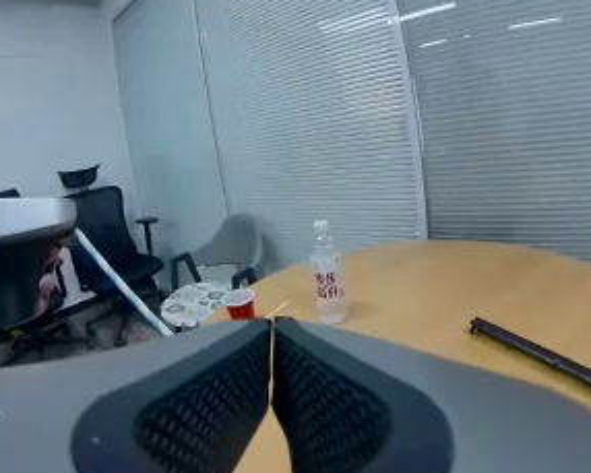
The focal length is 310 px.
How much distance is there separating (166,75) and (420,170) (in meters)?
1.62

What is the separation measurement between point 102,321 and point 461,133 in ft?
8.14

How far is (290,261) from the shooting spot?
1610 millimetres

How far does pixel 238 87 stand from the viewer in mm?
1409

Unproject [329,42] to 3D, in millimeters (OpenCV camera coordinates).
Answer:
(143, -757, 1070)

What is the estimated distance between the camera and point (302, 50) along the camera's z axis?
114.8 centimetres

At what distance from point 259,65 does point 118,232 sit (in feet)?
5.50

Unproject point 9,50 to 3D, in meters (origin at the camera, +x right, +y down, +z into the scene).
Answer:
(-2.109, -1.245, 1.493)

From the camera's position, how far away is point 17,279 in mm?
198

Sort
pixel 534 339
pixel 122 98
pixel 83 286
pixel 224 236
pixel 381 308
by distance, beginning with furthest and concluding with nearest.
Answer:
pixel 122 98, pixel 83 286, pixel 224 236, pixel 381 308, pixel 534 339

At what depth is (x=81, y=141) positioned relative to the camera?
6.709 feet

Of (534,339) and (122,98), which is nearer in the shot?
(534,339)

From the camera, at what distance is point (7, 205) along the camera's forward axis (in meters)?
0.18

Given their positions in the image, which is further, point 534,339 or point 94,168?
point 94,168

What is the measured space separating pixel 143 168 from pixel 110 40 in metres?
1.16

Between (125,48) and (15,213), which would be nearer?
(15,213)

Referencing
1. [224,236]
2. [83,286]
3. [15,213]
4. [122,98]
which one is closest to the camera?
[15,213]

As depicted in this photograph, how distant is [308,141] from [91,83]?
1976 mm

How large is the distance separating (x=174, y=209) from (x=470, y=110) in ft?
6.13

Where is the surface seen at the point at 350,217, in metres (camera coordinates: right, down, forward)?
(0.232, -0.075, 1.317)

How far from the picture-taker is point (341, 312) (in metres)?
0.69

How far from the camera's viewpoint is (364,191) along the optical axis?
1.24m

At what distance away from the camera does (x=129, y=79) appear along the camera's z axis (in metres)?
1.97
